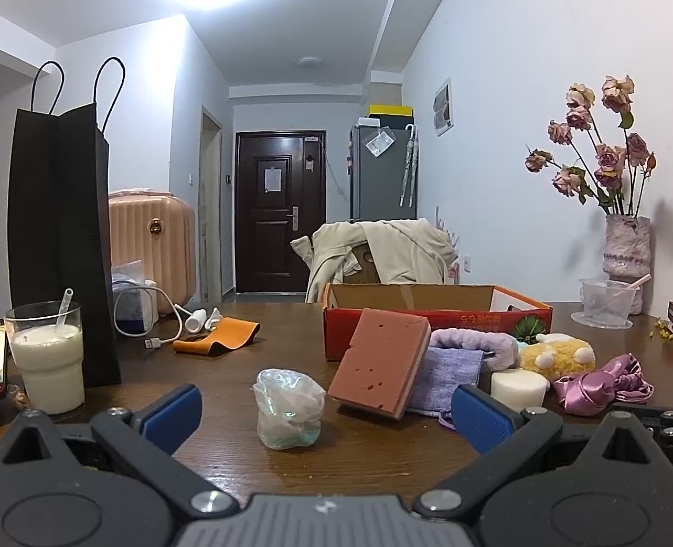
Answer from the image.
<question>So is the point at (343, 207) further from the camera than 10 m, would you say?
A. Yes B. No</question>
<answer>B</answer>
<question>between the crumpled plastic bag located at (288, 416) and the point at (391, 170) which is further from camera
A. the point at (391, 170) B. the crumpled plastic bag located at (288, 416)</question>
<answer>A</answer>
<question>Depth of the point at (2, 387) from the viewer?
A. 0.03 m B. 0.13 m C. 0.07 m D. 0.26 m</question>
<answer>D</answer>
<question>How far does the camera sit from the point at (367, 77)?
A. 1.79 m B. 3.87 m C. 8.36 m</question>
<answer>B</answer>
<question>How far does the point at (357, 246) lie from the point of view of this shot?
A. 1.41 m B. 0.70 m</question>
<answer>A</answer>
